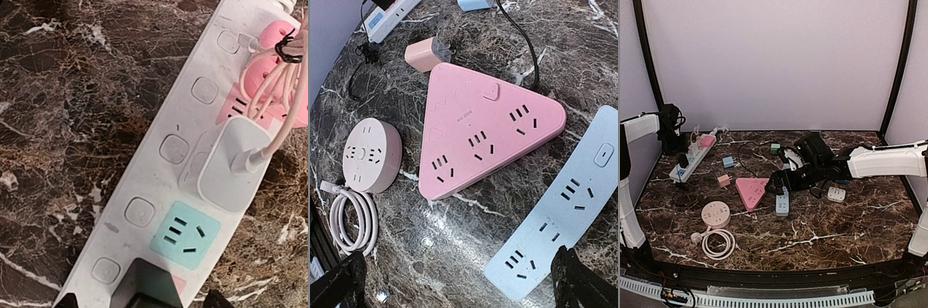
Straight-line range from the fingertips to the plug at column 143, row 307: 6 mm.
Aiming the tool tip at the white power strip at column 154, row 177 without moving forward requires 7 mm right and 24 mm up.
Along the tool axis, the white power strip at column 154, row 177 sits beyond the tool tip by 68 mm.
